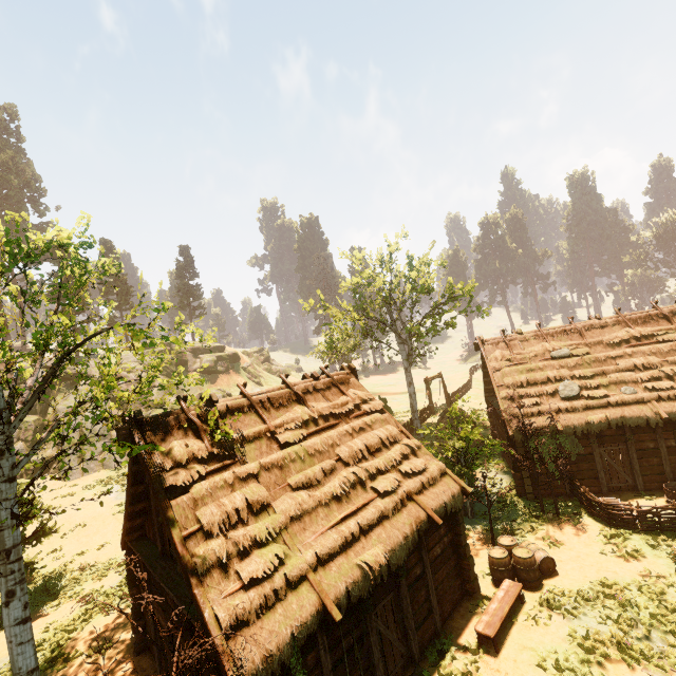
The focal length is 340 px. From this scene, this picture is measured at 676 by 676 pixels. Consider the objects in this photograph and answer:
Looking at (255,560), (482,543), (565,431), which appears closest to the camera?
(255,560)

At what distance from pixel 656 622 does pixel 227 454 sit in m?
12.3

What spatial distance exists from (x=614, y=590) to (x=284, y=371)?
57408mm

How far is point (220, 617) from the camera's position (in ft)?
20.5

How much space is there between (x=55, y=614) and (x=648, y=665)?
20.8 meters

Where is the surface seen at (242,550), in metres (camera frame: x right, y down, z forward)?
(-2.10, 4.68, 7.44)

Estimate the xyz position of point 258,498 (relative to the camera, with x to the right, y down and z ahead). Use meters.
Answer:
(-1.98, 3.98, 8.40)

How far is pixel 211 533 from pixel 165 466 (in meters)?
2.02

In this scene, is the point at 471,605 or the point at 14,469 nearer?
the point at 14,469

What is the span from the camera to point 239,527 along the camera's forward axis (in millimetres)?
7863

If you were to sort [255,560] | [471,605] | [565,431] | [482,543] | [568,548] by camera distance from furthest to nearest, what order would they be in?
1. [565,431]
2. [482,543]
3. [568,548]
4. [471,605]
5. [255,560]

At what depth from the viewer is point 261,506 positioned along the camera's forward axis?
8461mm

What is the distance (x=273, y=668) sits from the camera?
618cm

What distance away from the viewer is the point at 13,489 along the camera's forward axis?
9.37 metres

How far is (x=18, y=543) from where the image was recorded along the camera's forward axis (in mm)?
9289

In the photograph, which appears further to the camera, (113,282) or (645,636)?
(113,282)

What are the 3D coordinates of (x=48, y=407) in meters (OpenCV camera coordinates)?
(-28.82, 6.88, 33.59)

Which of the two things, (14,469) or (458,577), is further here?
(458,577)

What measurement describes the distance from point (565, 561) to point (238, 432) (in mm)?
12285

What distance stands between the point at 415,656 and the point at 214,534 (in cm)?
658

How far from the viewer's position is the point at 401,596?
918 cm

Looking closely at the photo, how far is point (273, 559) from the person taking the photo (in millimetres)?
7309

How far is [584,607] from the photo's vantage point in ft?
32.1
